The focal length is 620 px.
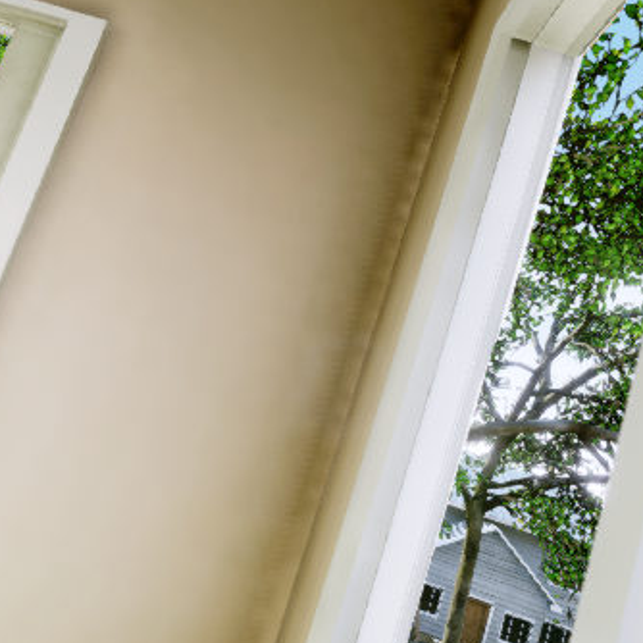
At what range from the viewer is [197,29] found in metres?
1.65

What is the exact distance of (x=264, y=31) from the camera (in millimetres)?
1671

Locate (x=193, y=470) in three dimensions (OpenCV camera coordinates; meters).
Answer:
(-0.31, 0.35, 1.40)

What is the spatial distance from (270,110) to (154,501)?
3.37 ft

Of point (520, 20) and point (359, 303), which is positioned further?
point (359, 303)

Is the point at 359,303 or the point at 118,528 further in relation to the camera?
the point at 359,303

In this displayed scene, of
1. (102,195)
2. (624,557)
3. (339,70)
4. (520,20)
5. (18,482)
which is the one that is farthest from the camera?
(339,70)

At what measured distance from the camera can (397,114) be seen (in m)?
1.67

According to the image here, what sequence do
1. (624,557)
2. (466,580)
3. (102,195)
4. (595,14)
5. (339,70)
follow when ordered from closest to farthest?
(624,557)
(595,14)
(102,195)
(339,70)
(466,580)

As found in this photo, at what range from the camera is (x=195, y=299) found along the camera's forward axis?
1.49 meters

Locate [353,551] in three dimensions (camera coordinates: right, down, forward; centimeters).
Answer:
(4, 35, 95)

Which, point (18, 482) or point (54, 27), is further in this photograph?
point (54, 27)

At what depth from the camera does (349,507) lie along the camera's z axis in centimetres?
104

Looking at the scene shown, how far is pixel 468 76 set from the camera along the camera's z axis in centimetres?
146

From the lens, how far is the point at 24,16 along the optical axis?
1564mm

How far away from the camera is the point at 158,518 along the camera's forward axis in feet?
4.48

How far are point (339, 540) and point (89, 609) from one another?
69cm

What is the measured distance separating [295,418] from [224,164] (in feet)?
2.19

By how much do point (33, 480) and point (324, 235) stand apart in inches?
36.3

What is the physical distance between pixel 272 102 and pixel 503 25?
623 mm

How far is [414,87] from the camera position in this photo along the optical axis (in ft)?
5.55

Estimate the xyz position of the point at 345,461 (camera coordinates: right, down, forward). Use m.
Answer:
(0.04, 0.29, 1.29)

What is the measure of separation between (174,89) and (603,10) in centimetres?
99
